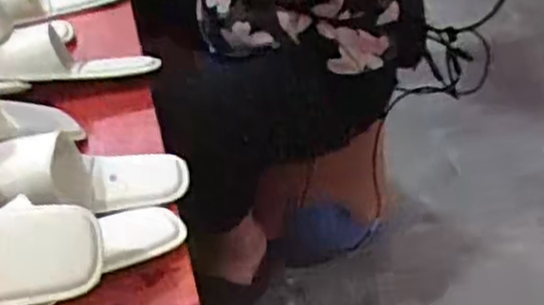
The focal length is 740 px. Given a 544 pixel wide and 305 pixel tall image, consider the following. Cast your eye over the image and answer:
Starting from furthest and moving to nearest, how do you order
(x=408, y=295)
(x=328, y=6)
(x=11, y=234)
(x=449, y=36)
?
(x=408, y=295) → (x=449, y=36) → (x=328, y=6) → (x=11, y=234)

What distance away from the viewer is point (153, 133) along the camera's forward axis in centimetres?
77.8

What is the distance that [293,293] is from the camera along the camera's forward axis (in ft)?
3.826

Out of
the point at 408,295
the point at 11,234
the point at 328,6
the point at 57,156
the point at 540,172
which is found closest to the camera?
the point at 11,234

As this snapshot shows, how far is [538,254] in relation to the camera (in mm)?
1220

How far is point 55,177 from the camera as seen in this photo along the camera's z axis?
65.0cm

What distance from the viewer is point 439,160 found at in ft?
4.443

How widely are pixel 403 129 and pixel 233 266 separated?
0.413m

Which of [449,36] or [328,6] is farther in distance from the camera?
[449,36]

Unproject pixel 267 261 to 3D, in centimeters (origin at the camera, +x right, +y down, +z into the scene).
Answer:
(-0.7, 17.3, 116.5)

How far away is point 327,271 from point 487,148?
415mm

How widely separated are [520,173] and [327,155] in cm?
47.1

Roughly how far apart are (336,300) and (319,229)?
0.120 metres

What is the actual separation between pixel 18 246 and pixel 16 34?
1.222ft

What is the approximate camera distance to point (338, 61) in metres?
0.933

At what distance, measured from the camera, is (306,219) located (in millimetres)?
1155

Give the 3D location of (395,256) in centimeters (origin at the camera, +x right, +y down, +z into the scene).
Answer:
(19.6, 16.7, 118.4)

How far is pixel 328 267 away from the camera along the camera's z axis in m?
1.181

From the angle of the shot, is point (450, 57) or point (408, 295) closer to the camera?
point (450, 57)

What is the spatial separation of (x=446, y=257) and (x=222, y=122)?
0.446 m

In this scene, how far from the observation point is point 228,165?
107.4 cm

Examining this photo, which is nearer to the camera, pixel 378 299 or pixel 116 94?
pixel 116 94

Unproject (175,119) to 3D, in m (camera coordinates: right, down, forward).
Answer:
(-0.131, -0.046, 0.999)
